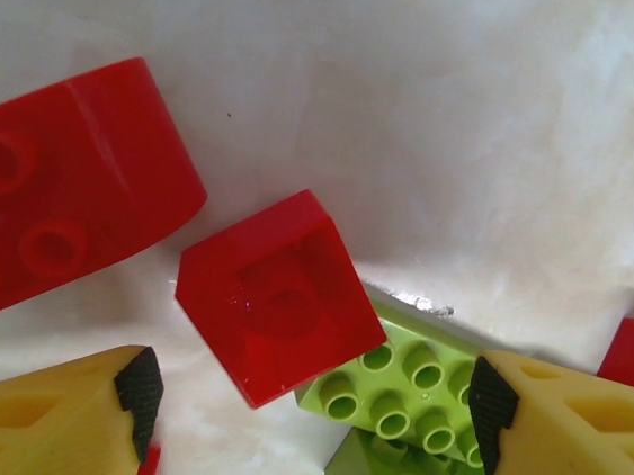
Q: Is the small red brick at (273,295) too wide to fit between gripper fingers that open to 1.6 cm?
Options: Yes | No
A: Yes
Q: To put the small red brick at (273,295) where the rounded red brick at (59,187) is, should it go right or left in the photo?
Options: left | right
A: left
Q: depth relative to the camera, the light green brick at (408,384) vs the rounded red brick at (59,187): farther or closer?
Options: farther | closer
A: farther
